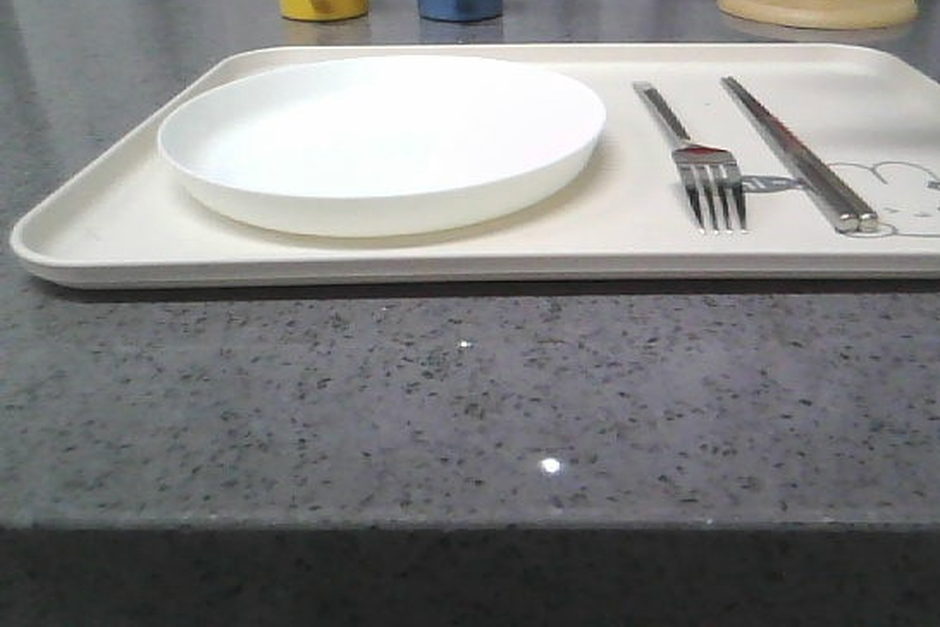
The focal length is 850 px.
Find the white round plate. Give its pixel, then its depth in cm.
(238, 143), 38.4 cm
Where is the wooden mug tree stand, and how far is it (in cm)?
(818, 0), 66.2 cm
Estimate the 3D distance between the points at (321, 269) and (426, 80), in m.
0.204
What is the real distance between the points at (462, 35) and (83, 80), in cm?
40.8
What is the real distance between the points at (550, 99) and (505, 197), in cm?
12.8
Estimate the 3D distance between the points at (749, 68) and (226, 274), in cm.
34.0
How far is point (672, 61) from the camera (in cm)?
50.0
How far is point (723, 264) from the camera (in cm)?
26.1
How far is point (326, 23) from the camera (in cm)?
63.0
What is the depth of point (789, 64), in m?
0.501
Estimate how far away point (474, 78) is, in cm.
44.1
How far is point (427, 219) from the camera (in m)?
0.288
